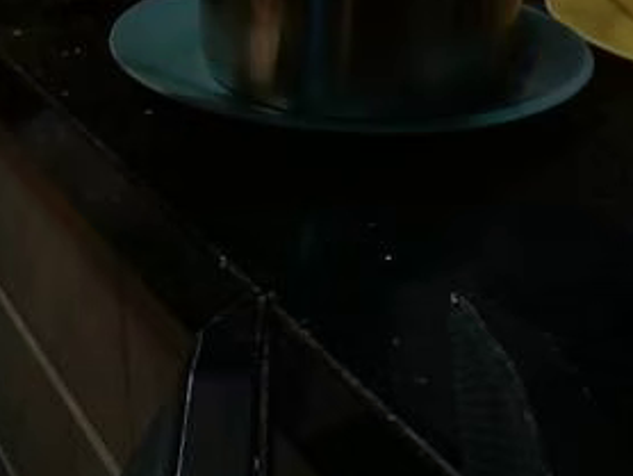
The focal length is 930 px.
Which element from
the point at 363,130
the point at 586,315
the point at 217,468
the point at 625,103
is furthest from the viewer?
the point at 625,103

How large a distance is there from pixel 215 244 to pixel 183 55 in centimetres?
15.6

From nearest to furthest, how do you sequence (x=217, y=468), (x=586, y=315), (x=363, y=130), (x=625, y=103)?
(x=217, y=468) → (x=586, y=315) → (x=363, y=130) → (x=625, y=103)

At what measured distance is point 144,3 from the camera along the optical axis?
17.92 inches

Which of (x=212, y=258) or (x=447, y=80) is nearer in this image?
(x=212, y=258)

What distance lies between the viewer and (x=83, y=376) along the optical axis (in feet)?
1.83

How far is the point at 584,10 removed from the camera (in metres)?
0.50

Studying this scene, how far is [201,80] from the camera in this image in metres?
0.40

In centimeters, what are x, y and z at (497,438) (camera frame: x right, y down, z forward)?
(1.7, 1.9, 8.9)

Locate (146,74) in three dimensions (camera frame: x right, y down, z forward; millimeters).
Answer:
(-72, -69, 383)

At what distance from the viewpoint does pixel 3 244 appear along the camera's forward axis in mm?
648

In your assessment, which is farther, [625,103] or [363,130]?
[625,103]

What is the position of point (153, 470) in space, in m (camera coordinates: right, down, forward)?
(-0.014, 0.020, 0.079)

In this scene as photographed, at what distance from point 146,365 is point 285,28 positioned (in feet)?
0.63

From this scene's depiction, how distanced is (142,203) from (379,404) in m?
0.13

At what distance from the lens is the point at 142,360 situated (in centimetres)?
45.8

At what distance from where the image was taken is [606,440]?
0.08 meters

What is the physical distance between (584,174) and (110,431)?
0.32 meters

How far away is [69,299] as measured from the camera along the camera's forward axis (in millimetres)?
544

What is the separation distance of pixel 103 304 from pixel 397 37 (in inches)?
9.02

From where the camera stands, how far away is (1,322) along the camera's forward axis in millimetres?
722

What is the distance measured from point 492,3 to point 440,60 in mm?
31
